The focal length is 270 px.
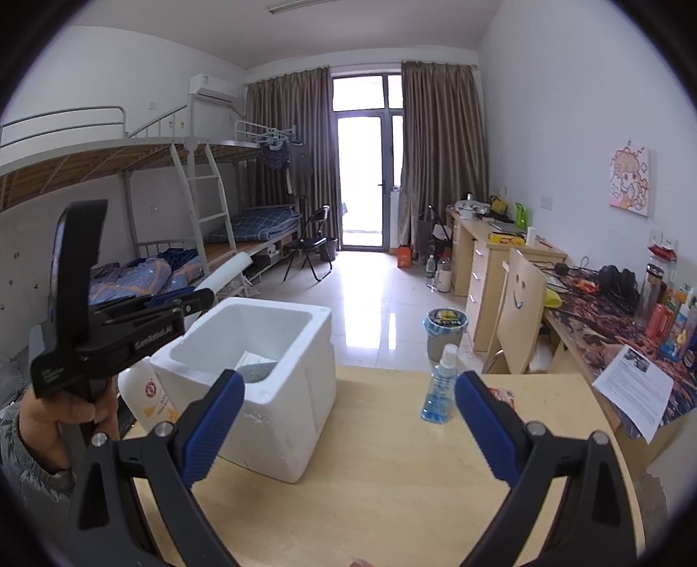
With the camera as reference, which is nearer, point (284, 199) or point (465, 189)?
point (465, 189)

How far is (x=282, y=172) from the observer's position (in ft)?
11.268

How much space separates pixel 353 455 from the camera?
1.028ft

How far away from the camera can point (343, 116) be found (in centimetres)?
310.3

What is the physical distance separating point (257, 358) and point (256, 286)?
2.519 meters

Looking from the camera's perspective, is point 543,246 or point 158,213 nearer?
point 543,246

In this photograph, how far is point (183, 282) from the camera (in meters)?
1.561

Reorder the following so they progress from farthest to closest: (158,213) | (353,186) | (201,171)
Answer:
(353,186), (201,171), (158,213)

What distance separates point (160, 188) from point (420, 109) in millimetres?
3214

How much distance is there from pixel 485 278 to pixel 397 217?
2265 millimetres

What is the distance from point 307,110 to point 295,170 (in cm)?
96.2

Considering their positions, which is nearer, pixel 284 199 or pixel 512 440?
pixel 512 440

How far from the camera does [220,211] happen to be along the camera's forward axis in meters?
3.187

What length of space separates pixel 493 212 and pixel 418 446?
2.589 metres

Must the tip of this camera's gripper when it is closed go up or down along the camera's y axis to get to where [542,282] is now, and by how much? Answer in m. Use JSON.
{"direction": "up", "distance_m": 0.080}

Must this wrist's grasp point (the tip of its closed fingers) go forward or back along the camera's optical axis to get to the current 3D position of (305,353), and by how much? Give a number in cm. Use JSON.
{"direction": "forward", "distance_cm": 13.7}

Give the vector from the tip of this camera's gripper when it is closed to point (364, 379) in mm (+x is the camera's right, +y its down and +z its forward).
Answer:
(26, 107, 324)

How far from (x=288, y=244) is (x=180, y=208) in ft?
4.567

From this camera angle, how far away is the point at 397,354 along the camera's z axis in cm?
170.5

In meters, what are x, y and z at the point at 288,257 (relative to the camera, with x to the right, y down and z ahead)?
(-0.798, -0.520, 3.447)

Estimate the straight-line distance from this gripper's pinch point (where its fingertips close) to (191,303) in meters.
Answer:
0.154

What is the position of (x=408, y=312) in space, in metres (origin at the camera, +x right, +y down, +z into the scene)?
(0.498, 0.126, 2.210)

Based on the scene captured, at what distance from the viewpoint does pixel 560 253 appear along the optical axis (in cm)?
123.9

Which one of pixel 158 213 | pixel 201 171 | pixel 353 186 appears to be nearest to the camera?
pixel 158 213

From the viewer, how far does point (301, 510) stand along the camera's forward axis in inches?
9.30

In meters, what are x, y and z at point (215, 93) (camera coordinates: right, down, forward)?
(-1.680, -2.573, 2.310)

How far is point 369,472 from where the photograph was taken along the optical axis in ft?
0.946
